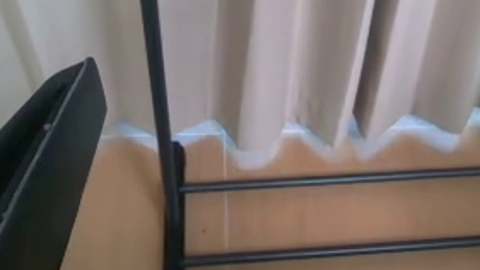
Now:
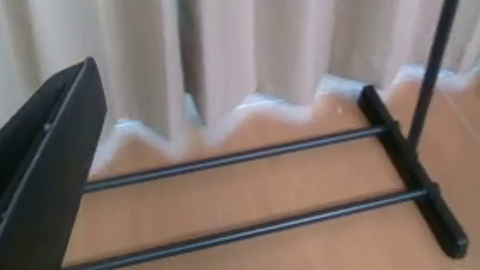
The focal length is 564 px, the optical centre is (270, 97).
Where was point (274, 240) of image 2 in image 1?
[426, 255]
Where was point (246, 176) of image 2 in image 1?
[400, 193]
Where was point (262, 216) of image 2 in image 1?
[414, 231]
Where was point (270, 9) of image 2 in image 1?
[446, 45]
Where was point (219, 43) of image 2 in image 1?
[395, 70]
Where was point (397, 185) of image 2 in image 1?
out of view
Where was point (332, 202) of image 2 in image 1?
out of view
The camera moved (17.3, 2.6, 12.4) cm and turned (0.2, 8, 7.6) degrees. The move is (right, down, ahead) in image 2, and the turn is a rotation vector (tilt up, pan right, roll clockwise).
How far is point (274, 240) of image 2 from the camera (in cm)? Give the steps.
Same point in image 1: (426, 255)
Lens distortion: small
With the camera's turn undone = (426, 255) rotated by (-0.2, -8, -7.6) degrees = (363, 236)
Disparity in x = 363 - 274 = 89 px
Pixels from centre = 363 - 270 = 93 px
Depth = (focal length * move right - pixels from centre * move ahead) / disparity = (564 * 17.3 - 93 * 12.4) / 89 = (9757.2 - 1153.2) / 89 = 8604 / 89 = 96.7 cm
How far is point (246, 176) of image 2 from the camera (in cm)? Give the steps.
Same point in image 1: (400, 193)
Lens distortion: small
With the camera's turn undone = (400, 193) rotated by (-0.2, -8, -7.6) degrees = (331, 180)
Disparity in x = 331 - 246 = 85 px
Pixels from centre = 331 - 270 = 61 px
Depth = (focal length * move right - pixels from centre * move ahead) / disparity = (564 * 17.3 - 61 * 12.4) / 85 = (9757.2 - 756.4) / 85 = 9000.8 / 85 = 105.9 cm
